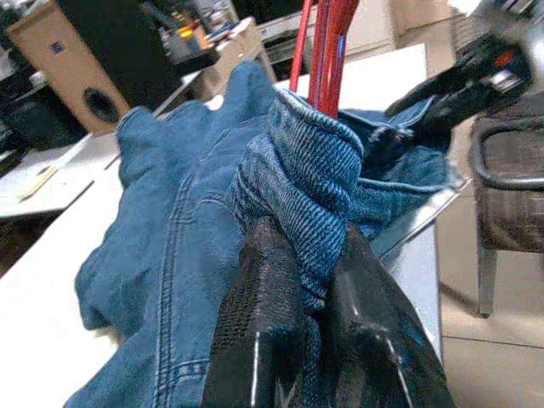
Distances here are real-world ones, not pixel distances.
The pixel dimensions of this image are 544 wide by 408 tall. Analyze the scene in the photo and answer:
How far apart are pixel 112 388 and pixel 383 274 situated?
20.5cm

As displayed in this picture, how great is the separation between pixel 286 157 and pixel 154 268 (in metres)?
0.245

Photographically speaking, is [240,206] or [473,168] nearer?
[240,206]

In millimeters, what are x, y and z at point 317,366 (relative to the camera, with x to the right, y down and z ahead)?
(9, 32, 68)

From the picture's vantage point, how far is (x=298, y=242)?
6.8cm

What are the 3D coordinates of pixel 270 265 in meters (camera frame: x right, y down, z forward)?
(-0.001, 0.011, 0.064)

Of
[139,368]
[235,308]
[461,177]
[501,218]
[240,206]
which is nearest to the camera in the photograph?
[235,308]

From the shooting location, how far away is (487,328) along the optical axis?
897 millimetres

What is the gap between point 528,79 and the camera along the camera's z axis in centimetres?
26.2

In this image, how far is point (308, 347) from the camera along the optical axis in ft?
0.224

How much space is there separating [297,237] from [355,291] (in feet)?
0.050

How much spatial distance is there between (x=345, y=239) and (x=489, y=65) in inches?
11.09

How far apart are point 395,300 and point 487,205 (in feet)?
2.588

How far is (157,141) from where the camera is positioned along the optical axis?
1.325 ft

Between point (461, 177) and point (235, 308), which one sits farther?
point (461, 177)

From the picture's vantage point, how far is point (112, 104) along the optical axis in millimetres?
932

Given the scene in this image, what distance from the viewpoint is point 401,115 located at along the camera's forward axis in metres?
0.331

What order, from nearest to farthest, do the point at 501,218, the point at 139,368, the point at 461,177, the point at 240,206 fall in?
the point at 240,206 < the point at 139,368 < the point at 461,177 < the point at 501,218

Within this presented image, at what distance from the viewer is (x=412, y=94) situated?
0.332m

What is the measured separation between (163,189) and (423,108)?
261 mm

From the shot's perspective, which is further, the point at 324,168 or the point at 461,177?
the point at 461,177

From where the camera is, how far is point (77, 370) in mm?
329

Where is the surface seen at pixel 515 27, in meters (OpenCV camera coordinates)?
(0.177, -0.130, 0.251)
